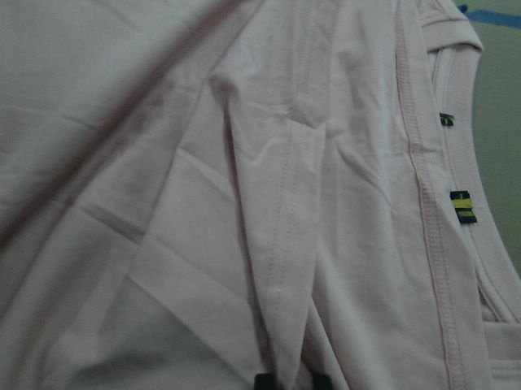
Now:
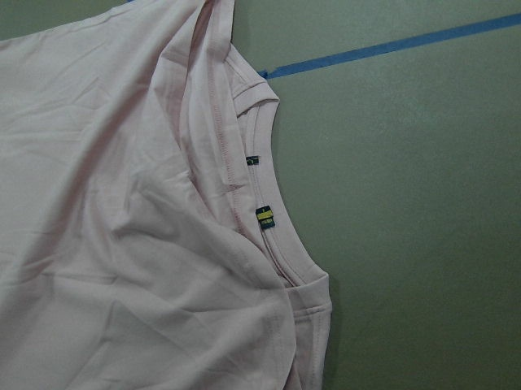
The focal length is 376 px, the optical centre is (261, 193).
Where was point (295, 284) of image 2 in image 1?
[503, 319]
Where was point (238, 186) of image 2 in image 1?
[424, 149]
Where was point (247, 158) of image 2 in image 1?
[441, 115]
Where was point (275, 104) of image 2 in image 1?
[477, 55]
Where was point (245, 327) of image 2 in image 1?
[429, 372]
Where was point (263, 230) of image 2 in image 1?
[461, 225]
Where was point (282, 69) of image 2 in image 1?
[487, 15]
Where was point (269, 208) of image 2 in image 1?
[468, 195]
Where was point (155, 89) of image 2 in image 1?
out of view
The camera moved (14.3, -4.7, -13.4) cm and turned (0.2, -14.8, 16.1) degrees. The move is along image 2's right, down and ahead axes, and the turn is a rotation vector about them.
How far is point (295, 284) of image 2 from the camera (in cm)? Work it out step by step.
Same point in image 1: (503, 319)
Lens distortion: small
Without the rotation = (503, 319) rotated by (-0.2, 14.8, -16.1) degrees = (708, 247)
Parallax in x = 708 − 295 = 413 px
Pixels from centre = 708 − 261 = 447 px
Depth = (focal length × move right − pixels from centre × move ahead) / parallax = (376 × 14.3 − 447 × (-13.4)) / 413 = (5376.8 − (-5989.8)) / 413 = 11366.6 / 413 = 27.5 cm
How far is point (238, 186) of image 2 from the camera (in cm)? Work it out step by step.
Same point in image 1: (424, 149)
Lens distortion: small
Without the rotation = (424, 149) rotated by (-0.2, 14.8, -16.1) degrees = (533, 78)
Parallax in x = 533 − 238 = 295 px
Pixels from centre = 533 − 261 = 272 px
Depth = (focal length × move right − pixels from centre × move ahead) / parallax = (376 × 14.3 − 272 × (-13.4)) / 295 = (5376.8 − (-3644.8)) / 295 = 9021.6 / 295 = 30.6 cm
